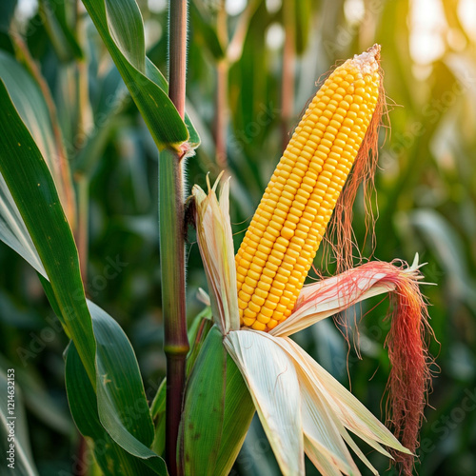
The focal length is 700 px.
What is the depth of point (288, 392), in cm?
38.6
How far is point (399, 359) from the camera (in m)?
0.449
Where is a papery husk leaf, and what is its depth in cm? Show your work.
Pixel: (217, 255)
Edge pixels: (209, 188), (227, 331)
Size in pixels = √((227 − 209)² + (331 − 188)²) = 144 px
Real size ≈ 8.3 cm
Distance = focal length × real size ÷ size in pixels = 700 × 8.3 ÷ 144 = 40.3 cm
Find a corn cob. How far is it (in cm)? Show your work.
Pixel: (305, 193)
Edge pixels: (247, 325), (376, 45)
Size in pixels = √((376 − 247)² + (325 − 45)²) = 308 px
Real size ≈ 18.4 cm
Distance = focal length × real size ÷ size in pixels = 700 × 18.4 ÷ 308 = 41.8 cm
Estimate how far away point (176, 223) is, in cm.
39.4
